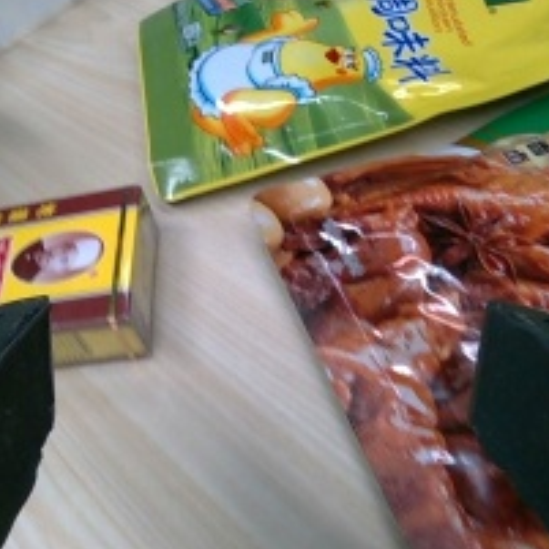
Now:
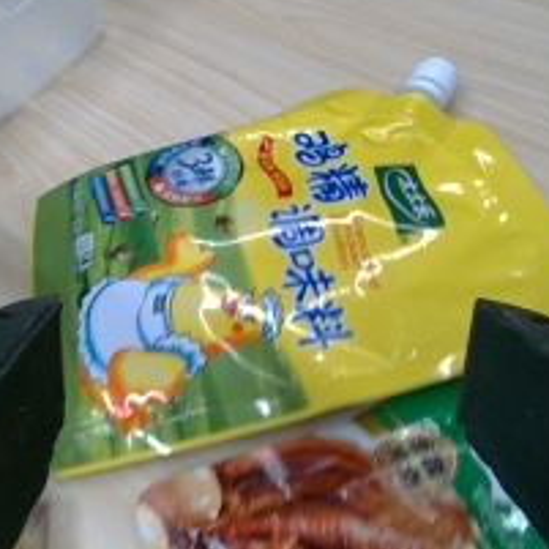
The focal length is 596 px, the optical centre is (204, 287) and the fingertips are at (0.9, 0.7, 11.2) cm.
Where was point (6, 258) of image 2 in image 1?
[112, 72]
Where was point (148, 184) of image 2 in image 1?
out of view
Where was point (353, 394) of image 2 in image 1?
[455, 105]
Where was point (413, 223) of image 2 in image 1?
out of view
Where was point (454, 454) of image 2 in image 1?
out of view
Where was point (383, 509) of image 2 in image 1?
[494, 180]
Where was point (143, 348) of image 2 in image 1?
[253, 87]
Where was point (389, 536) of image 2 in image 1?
[502, 196]
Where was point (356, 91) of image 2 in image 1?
out of view
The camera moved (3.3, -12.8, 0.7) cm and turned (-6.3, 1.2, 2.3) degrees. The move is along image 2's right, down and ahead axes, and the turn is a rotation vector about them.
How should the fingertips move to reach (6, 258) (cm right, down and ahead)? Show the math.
Same point in image 1: (112, 72)
Lens distortion: small
Corrected for the turn = (112, 72) rotated by (6.3, -1.2, -2.3) degrees = (84, -2)
Disparity in y = -2 − 258 = -260 px
Pixels from centre = -2 − 287 = -289 px
Depth = (focal length × move down − pixels from centre × move ahead) ÷ disparity = (596 × (-12.8) − (-289) × 0.7) ÷ (-260) = (-7628.8 − (-202.3)) ÷ (-260) = -7426.5 ÷ (-260) = 28.6 cm
Right of the camera = (x − centre x) × depth ÷ focal length = (6 − 204) × 28.6 ÷ 596 = -9.5 cm
Down from the camera = (y − centre y) × depth ÷ focal length = (258 − 287) × 28.6 ÷ 596 = -1.4 cm
Offset = (right, down, depth) − fingertips = (-9.5, -1.4, 28.6) − (0.9, 0.7, 11.2) = (-10.4, -2.1, 17.4) cm
Would closing now pinch that exact spot? no
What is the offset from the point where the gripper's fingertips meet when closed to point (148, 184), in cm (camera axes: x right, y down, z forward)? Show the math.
Same point in image 1: out of view, so can't triangulate
Depth by eye ≈ 25.6 cm
Right of the camera = (x − centre x) × depth ÷ focal length = (148 − 204) × 25.6 ÷ 596 = -2.4 cm
Down from the camera = (y − centre y) × depth ÷ focal length = (184 − 287) × 25.6 ÷ 596 = -4.4 cm
Offset = (right, down, depth) − fingertips = (-2.4, -4.4, 25.6) − (0.9, 0.7, 11.2) = (-3.3, -5.1, 14.4) cm
Would closing now pinch that exact spot? no
